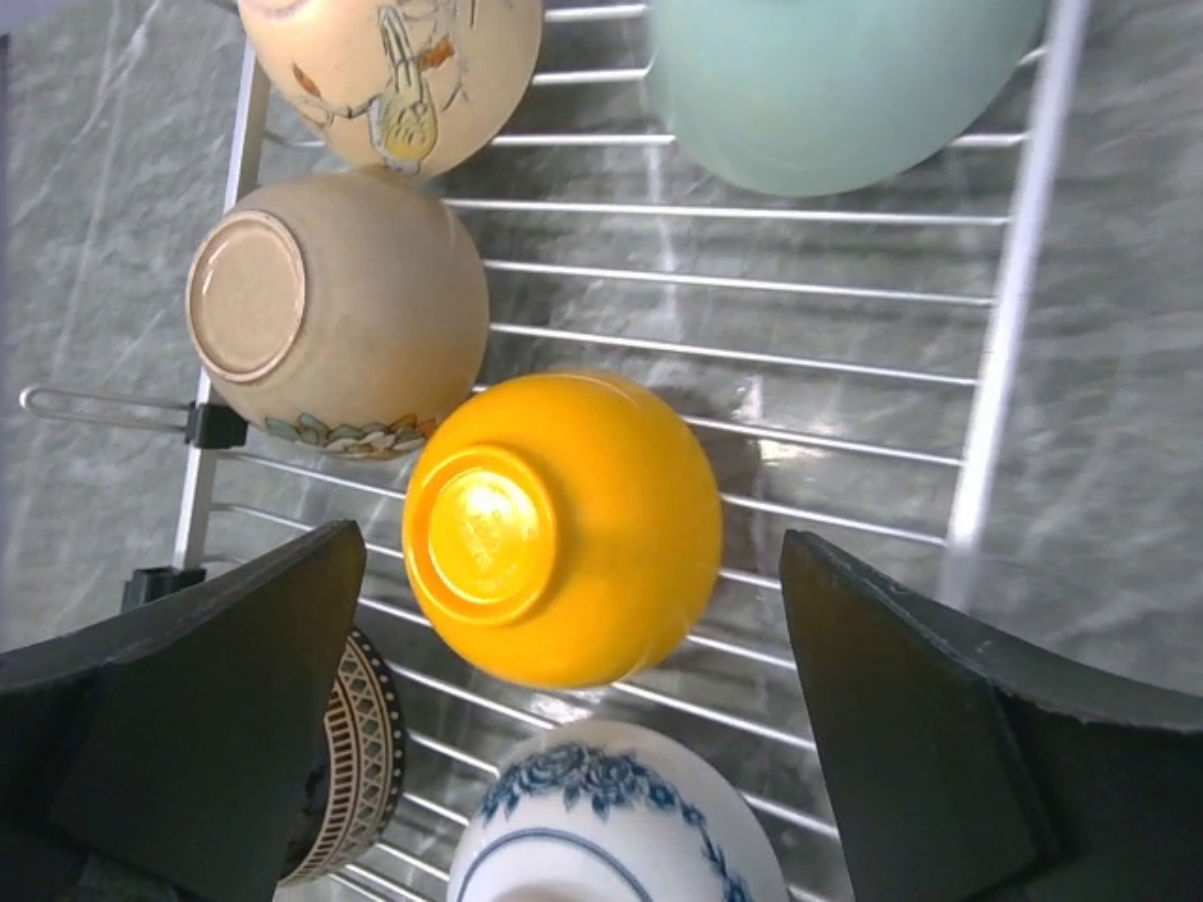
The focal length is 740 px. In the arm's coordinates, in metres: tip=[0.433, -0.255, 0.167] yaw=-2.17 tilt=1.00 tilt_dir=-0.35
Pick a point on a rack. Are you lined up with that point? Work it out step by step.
Rack: at (724, 696)
Spot straight below the gripper: (661, 533)
Offset right in the image ≈ 0.001 m
Offset up in the image ≈ -0.066 m
Image right, in the arm's axes = (cos(yaw), sin(yaw)) = (cos(-2.17), sin(-2.17)) = (-0.564, -0.826)
Image up, in the arm's axes = (-sin(yaw), cos(yaw)) = (0.826, -0.564)
Move = offset right × image right + offset up × image up = 0.001 × (-0.564, -0.826) + (-0.066) × (0.826, -0.564) = (-0.055, 0.036) m
Target = tip + move = (0.433, -0.255) + (-0.055, 0.036) = (0.378, -0.219) m
Distance to move = √((-0.055)² + 0.036²) = 0.066 m
Lined up (within 0.02 m)? 0.066 ≥ 0.02, so no
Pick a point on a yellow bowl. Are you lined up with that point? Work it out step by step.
Yellow bowl: at (561, 530)
Spot straight below the gripper: (661, 533)
Offset right in the image ≈ -0.020 m
Offset up in the image ≈ 0.001 m
Image right, in the arm's axes = (cos(yaw), sin(yaw)) = (cos(-2.17), sin(-2.17)) = (-0.564, -0.826)
Image up, in the arm's axes = (-sin(yaw), cos(yaw)) = (0.826, -0.564)
Move = offset right × image right + offset up × image up = -0.020 × (-0.564, -0.826) + 0.001 × (0.826, -0.564) = (0.012, 0.016) m
Target = tip + move = (0.433, -0.255) + (0.012, 0.016) = (0.445, -0.239) m
Distance to move = √(0.012² + 0.016²) = 0.02000 m
Lined up (within 0.02 m)? 0.02000 ≥ 0.02, so no
